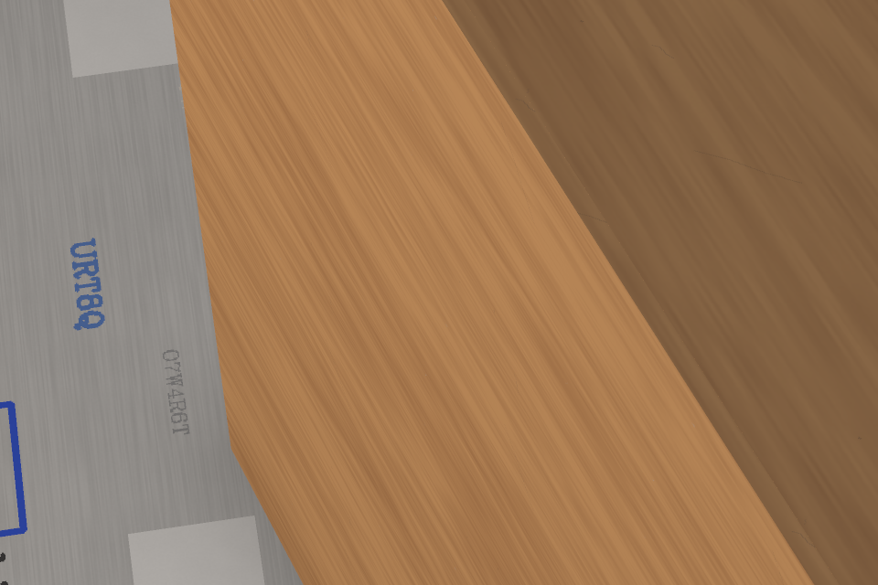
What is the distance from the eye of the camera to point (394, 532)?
0.911m

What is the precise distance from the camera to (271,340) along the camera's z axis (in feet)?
3.193

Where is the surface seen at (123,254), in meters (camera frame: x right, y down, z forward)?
(-0.112, -0.013, 1.163)

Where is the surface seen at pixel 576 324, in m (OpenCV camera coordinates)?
(0.028, 0.007, 0.662)

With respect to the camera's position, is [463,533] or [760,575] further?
[463,533]

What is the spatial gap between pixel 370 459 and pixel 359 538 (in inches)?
2.52

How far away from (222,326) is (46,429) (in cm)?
11.0

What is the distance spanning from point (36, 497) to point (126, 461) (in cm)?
3.3

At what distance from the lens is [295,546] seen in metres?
1.068

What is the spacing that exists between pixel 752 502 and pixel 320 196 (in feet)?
0.858

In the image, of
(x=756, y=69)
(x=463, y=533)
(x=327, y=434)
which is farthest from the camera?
(x=327, y=434)

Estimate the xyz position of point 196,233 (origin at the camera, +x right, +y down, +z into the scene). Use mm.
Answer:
(-87, -21, 1167)

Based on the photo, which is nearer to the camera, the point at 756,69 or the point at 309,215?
the point at 756,69

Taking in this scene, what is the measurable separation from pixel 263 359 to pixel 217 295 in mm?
41

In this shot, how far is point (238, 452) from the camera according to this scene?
1.104 m

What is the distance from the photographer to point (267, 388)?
100.9 cm

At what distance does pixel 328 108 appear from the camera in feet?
2.598

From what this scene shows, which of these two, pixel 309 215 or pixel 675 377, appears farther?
pixel 309 215

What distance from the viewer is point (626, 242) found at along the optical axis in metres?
0.628

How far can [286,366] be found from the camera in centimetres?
96.6

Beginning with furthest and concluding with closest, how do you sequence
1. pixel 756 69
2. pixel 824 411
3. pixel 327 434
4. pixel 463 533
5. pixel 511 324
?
pixel 327 434
pixel 463 533
pixel 511 324
pixel 756 69
pixel 824 411

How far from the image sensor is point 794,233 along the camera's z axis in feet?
2.061

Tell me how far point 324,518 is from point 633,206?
0.387 metres
